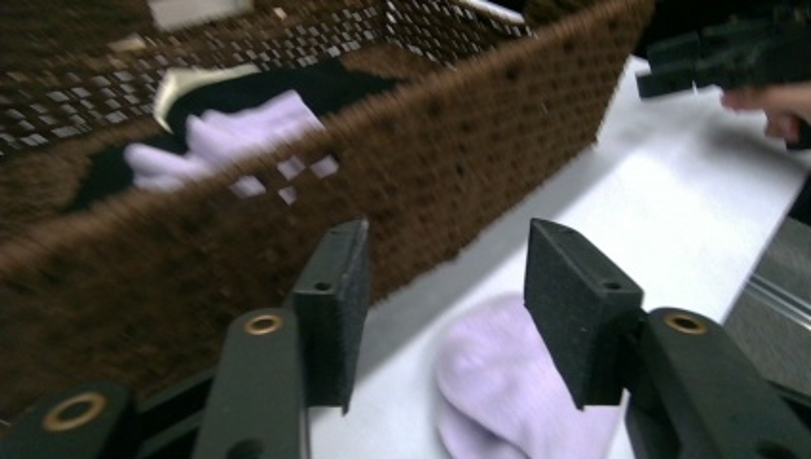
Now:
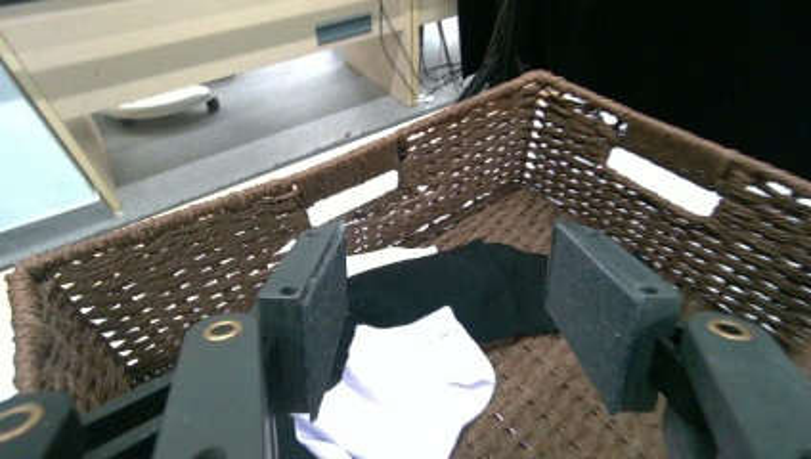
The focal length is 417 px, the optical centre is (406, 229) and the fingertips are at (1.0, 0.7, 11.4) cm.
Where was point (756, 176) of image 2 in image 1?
out of view
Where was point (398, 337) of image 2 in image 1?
[249, 121]
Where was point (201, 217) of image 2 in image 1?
out of view
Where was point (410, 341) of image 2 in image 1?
[259, 121]
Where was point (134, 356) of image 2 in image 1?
out of view
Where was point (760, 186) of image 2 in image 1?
out of view
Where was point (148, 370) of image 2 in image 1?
out of view
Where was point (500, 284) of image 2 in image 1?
[350, 89]
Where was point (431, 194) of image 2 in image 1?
[287, 18]
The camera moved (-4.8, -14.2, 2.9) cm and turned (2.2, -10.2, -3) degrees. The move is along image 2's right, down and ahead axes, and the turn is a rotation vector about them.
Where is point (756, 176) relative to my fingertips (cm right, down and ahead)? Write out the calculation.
Same point in image 1: out of view, so can't triangulate
Estimated depth ≈ 25.5 cm
Right of the camera ≈ 21.7 cm
Down from the camera ≈ -3.3 cm
Offset = (right, down, depth) - fingertips = (21.7, -3.3, 25.5) - (1.0, 0.7, 11.4) = (20.7, -4.0, 14.1) cm
Between the fingers? no
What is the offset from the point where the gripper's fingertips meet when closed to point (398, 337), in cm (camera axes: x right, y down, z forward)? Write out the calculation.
Same point in image 1: (249, 121)
Lens distortion: small
Corrected for the turn = (249, 121) rotated by (-2.2, 10.2, 3) degrees = (335, 137)
Disparity in y = 137 - 337 = -200 px
Pixels from centre = 137 - 229 = -92 px
Depth = (focal length * move down - pixels from centre * move ahead) / disparity = (417 * (-14.2) - (-92) * 2.9) / (-200) = (-5921.4 - (-266.8)) / (-200) = -5654.6 / (-200) = 28.3 cm
Right of the camera = (x - centre x) * depth / focal length = (398 - 406) * 28.3 / 417 = -0.5 cm
Down from the camera = (y - centre y) * depth / focal length = (337 - 229) * 28.3 / 417 = 7.3 cm
Offset = (right, down, depth) - fingertips = (-0.5, 7.3, 28.3) - (1.0, 0.7, 11.4) = (-1.5, 6.6, 16.9) cm
Between the fingers? no
